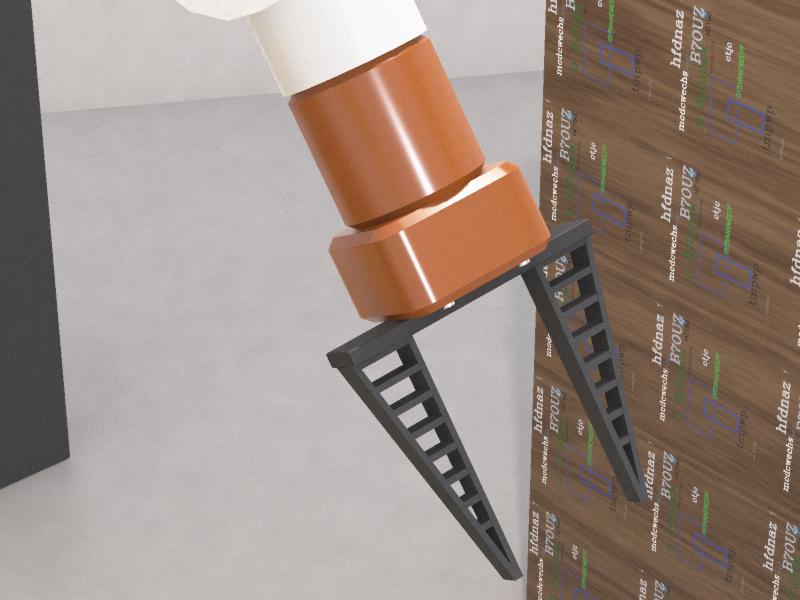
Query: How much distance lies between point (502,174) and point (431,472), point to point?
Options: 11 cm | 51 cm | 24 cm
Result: 11 cm
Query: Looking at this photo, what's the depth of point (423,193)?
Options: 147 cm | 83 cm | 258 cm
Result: 83 cm
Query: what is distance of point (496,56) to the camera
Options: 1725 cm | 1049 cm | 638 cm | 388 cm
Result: 388 cm
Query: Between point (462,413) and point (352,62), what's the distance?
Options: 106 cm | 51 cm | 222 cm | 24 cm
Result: 222 cm
